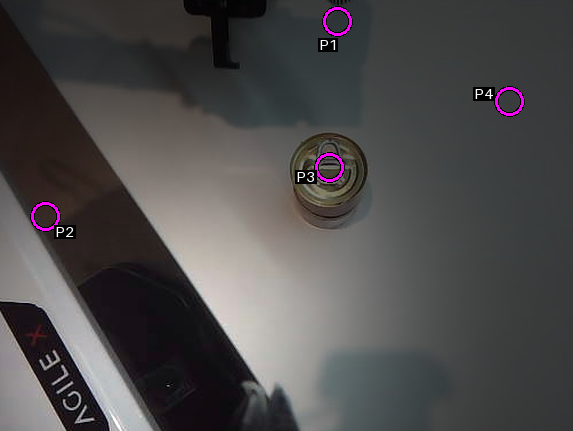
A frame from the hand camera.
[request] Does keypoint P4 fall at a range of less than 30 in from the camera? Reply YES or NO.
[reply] YES
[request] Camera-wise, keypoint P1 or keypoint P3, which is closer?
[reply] keypoint P3
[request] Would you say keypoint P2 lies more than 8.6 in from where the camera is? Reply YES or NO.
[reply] YES
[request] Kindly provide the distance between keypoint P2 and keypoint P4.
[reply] 15.8 in
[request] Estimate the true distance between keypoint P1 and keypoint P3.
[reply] 7.0 in
